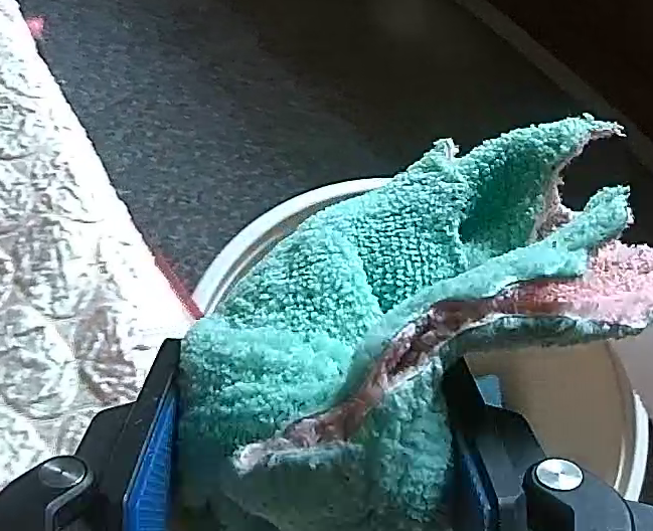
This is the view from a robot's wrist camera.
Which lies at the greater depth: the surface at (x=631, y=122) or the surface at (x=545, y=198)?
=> the surface at (x=631, y=122)
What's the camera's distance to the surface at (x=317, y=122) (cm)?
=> 100.9cm
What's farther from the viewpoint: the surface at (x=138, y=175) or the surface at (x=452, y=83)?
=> the surface at (x=452, y=83)
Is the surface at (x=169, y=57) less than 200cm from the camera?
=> yes
